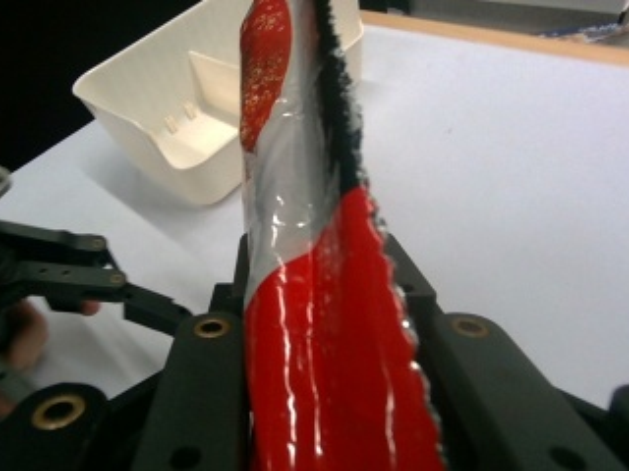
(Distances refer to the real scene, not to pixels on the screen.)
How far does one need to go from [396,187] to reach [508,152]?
87mm

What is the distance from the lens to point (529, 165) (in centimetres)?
32.1

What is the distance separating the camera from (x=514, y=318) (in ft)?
0.825

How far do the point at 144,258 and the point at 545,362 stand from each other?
27.3cm

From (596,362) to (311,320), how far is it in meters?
0.222

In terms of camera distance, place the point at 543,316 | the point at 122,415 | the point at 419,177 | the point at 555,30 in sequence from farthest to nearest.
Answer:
the point at 555,30 → the point at 419,177 → the point at 543,316 → the point at 122,415

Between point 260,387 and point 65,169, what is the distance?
44.1 centimetres

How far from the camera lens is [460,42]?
0.437 meters

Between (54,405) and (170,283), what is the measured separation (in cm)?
25.4

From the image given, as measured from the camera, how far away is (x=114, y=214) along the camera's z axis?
0.362 metres

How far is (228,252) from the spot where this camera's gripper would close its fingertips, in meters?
0.211

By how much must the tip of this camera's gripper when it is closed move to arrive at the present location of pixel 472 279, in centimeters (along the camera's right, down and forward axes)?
(9.7, 2.1, 15.8)

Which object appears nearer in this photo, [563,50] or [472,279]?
[472,279]

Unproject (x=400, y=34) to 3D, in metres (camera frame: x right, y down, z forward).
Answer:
(0.091, -0.217, 0.468)

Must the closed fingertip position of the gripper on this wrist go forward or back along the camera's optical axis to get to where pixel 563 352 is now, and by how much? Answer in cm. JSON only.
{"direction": "forward", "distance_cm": 12.3}

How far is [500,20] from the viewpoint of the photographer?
1591 millimetres

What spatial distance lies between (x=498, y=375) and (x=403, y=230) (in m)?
0.239

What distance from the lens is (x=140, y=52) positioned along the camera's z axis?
37.0 cm

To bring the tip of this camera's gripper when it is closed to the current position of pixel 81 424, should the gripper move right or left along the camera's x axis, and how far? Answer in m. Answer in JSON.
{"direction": "left", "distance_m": 0.031}

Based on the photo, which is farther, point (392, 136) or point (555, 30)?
point (555, 30)

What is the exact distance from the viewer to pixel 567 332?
24.3 cm

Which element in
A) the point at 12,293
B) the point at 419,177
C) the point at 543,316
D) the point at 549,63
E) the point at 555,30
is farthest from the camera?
the point at 555,30

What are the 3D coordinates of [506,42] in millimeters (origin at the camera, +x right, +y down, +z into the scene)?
(190, -193, 442)

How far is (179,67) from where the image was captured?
40.6cm

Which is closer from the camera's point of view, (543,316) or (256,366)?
(256,366)

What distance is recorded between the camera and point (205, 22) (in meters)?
0.406

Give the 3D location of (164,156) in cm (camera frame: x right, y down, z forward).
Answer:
(-10.7, -5.7, 29.6)
